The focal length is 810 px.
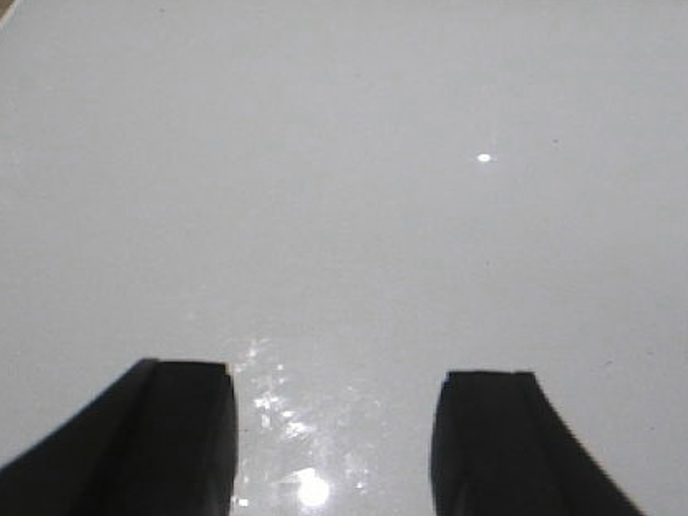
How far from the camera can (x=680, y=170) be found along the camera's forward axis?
22.36 inches

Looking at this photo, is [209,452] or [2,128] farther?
[2,128]

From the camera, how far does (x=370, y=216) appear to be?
1.757 ft

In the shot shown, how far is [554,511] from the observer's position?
0.09m

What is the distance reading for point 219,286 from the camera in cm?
49.1

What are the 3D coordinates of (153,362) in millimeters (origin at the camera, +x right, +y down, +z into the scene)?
(-27, 15, 114)

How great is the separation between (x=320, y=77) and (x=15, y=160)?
0.794 ft

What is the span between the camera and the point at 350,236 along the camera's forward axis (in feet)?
1.71

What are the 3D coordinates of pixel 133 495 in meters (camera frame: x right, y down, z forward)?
(-0.022, 0.025, 0.088)

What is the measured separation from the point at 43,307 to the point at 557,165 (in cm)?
35.3

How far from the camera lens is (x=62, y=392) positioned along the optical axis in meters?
0.44

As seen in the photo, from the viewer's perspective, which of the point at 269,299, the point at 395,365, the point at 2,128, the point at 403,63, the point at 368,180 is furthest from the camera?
the point at 403,63

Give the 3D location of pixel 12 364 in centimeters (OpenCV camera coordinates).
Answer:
(-18.2, 5.8, 44.9)

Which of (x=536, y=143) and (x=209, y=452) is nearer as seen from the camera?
(x=209, y=452)

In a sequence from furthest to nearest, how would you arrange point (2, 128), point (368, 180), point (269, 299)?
point (2, 128), point (368, 180), point (269, 299)

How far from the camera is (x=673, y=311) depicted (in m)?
0.47

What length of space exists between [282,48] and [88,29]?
0.18 metres

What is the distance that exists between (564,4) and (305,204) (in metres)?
0.36

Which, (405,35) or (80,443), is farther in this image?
(405,35)

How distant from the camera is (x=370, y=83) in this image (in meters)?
0.65

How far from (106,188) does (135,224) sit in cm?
4.7

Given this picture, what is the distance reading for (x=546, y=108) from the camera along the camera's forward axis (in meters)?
0.62

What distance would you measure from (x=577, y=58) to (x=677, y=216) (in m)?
0.20
